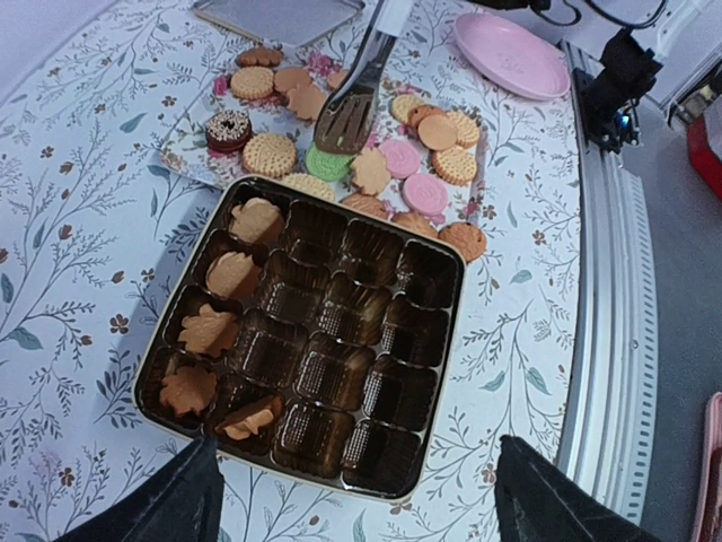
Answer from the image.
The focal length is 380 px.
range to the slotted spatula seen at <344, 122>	28.2cm
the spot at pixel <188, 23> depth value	40.3cm
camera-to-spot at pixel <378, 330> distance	25.5cm
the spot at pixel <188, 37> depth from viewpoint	39.0cm
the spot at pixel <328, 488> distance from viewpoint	19.4cm
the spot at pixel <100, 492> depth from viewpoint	20.0cm
